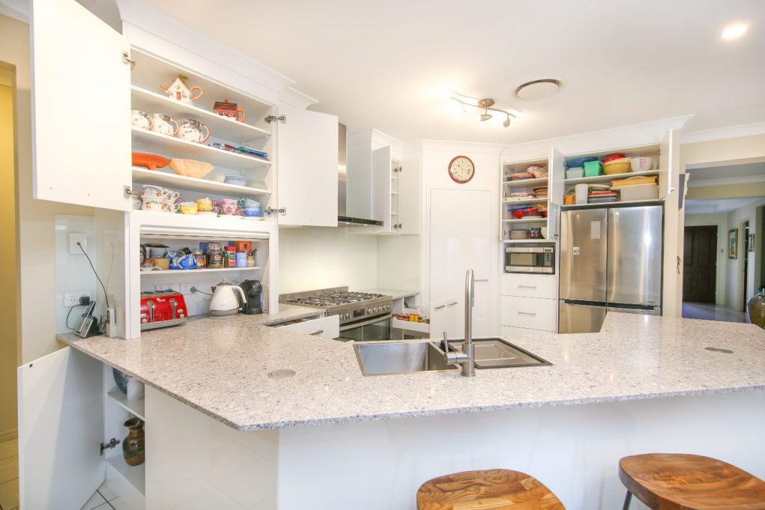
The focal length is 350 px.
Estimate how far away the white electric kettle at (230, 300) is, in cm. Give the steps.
Endpoints: (209, 301), (247, 301)
Physical span ≈ 21.9 cm
Span in pixels = 247 − 209 = 38 px
Depth = focal length × physical span / span in pixels = 350 × 21.9 / 38 = 201.7 cm
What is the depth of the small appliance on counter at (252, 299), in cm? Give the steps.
Endpoints: (251, 279), (251, 314)
Physical span ≈ 21.7 cm
Span in pixels = 314 − 279 = 35 px
Depth = focal length × physical span / span in pixels = 350 × 21.7 / 35 = 217.0 cm
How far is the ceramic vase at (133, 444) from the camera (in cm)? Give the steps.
Endpoints: (133, 417), (133, 466)
Physical span ≈ 23.6 cm
Span in pixels = 466 − 417 = 49 px
Depth = focal length × physical span / span in pixels = 350 × 23.6 / 49 = 168.6 cm
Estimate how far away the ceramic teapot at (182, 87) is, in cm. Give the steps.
Endpoints: (160, 86), (203, 93)
Physical span ≈ 21.6 cm
Span in pixels = √((203 − 160)² + (93 − 86)²) = 44 px
Depth = focal length × physical span / span in pixels = 350 × 21.6 / 44 = 171.8 cm
